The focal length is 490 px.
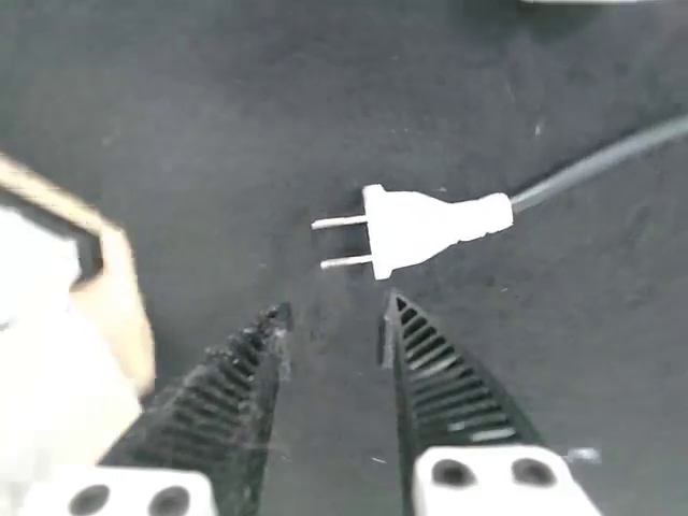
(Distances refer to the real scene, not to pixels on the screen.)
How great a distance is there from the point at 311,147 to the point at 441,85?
0.04m

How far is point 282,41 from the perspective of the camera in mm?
116

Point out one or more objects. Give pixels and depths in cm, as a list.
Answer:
- white two-prong plug [419,230]: 13.9 cm

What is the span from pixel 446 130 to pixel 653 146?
2.29 inches

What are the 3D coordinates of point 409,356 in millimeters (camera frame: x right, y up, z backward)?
(15, -23, -105)

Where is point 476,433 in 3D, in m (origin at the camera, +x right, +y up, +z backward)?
(0.024, -0.032, -0.085)

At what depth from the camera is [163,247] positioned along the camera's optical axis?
137mm

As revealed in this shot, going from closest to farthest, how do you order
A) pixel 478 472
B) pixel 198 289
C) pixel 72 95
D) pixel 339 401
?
pixel 478 472
pixel 72 95
pixel 198 289
pixel 339 401

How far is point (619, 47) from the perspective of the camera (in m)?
0.12

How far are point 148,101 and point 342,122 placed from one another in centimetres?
4.8

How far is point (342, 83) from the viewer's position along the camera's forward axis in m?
0.12

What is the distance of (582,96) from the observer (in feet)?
0.41

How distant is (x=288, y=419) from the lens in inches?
6.67

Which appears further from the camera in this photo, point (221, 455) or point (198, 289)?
point (198, 289)

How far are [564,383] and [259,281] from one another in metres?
0.11

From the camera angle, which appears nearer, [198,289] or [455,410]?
[455,410]

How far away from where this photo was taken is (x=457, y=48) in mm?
119

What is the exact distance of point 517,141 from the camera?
13.1 centimetres
